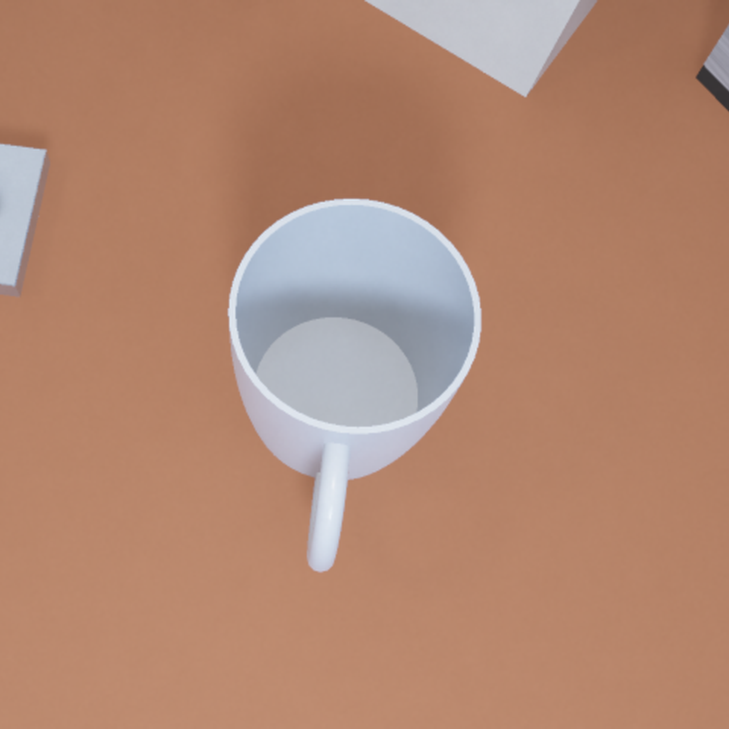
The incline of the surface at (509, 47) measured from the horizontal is 59°.
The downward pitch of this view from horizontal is 70°.
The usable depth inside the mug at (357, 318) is 9.5 centimetres.
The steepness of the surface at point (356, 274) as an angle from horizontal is 85°.
